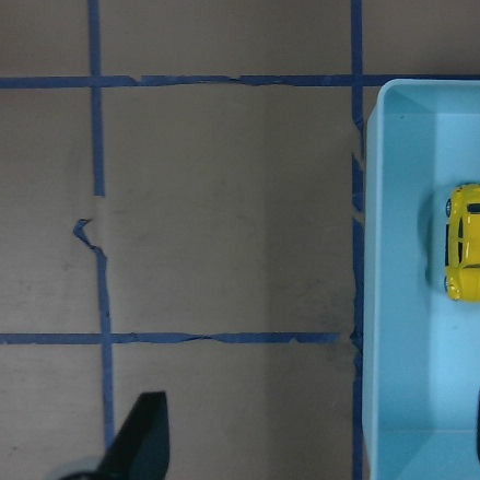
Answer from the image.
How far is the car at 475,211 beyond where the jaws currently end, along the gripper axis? 0.276 m from the fingertips.
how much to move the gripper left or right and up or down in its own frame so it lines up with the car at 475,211 It's 0.152 m right and 0.038 m up in the gripper's frame.
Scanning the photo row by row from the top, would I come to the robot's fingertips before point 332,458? Yes.
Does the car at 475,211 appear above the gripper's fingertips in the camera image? Yes.
